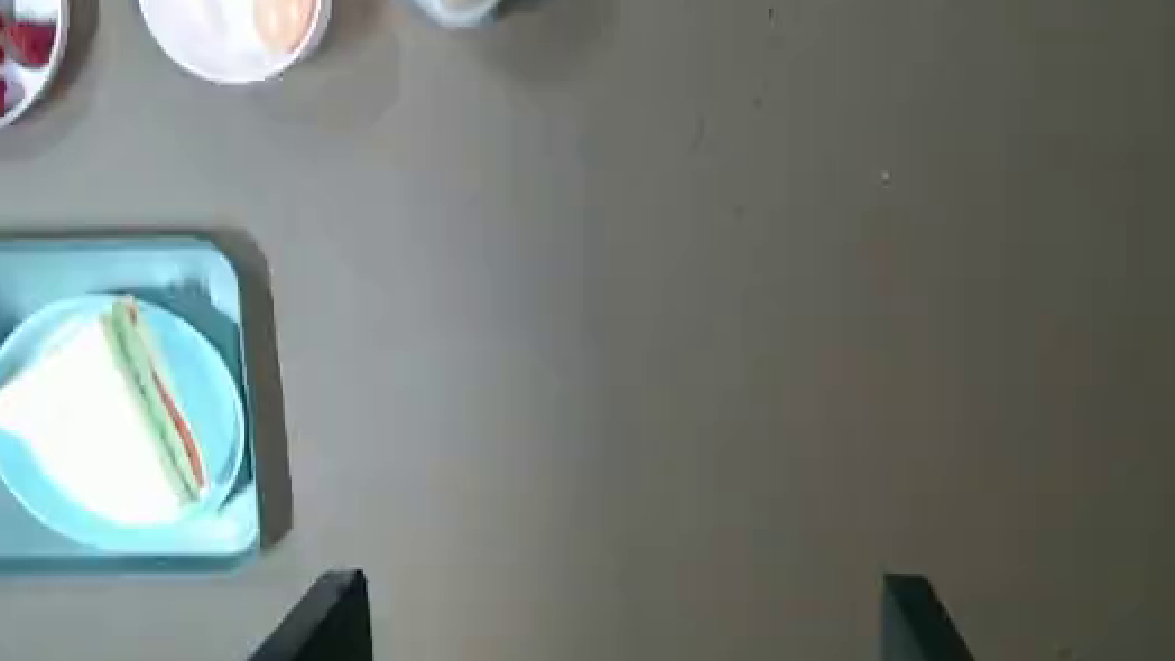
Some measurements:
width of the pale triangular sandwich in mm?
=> About 141 millimetres
